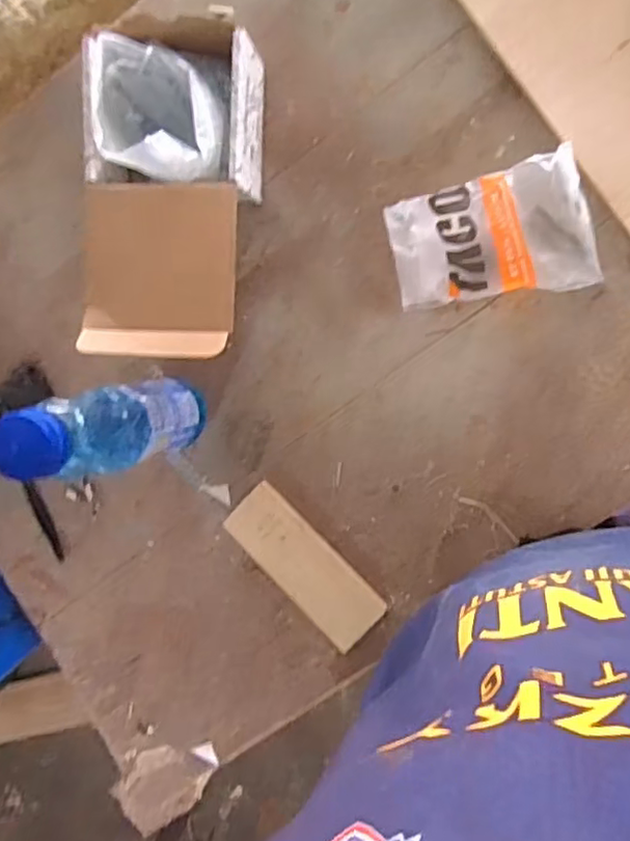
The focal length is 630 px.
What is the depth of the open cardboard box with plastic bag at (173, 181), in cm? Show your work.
Edge pixels: (177, 16), (169, 359)
True span ≈ 27.6 cm
Span in pixels = √((177 - 169)² + (359 - 16)²) = 343 px
Depth = focal length · true span / span in pixels = 630 · 27.6 / 343 = 50.7 cm
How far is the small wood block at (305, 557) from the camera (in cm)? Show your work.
Edge pixels: (241, 500), (368, 633)
True span ≈ 15.8 cm
Span in pixels = √((368 - 241)² + (633 - 500)²) = 184 px
Depth = focal length · true span / span in pixels = 630 · 15.8 / 184 = 54.1 cm
